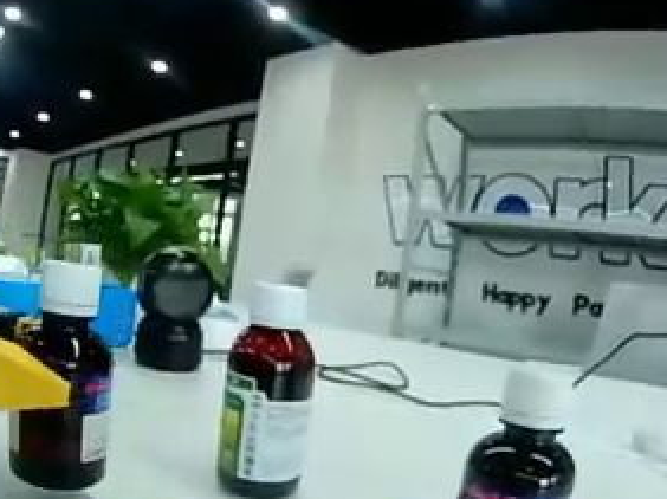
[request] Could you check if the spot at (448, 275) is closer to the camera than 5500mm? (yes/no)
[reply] Yes.
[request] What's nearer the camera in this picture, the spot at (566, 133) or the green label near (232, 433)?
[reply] Going with the green label near (232, 433).
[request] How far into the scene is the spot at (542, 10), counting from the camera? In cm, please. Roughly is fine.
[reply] Maybe 266cm.
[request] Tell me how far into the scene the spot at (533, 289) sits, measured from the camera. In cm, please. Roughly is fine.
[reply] Looks like 257cm.
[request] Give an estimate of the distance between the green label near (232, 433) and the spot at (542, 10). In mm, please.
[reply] My estimate is 3199mm.
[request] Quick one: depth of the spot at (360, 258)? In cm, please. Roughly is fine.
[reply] 331cm, roughly.
